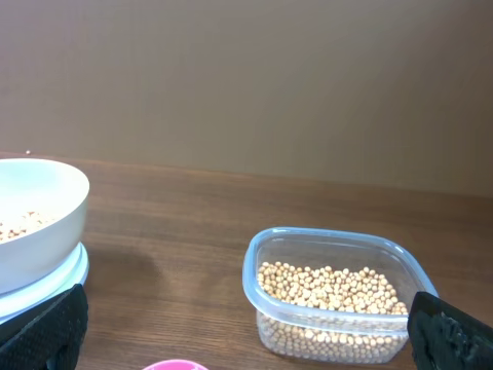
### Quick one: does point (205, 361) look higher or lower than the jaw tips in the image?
Lower.

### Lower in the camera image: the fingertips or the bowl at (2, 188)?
The fingertips.

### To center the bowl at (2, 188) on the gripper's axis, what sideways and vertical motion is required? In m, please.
Left 0.269 metres, down 0.081 metres.

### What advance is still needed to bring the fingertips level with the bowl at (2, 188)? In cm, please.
24.9 centimetres.

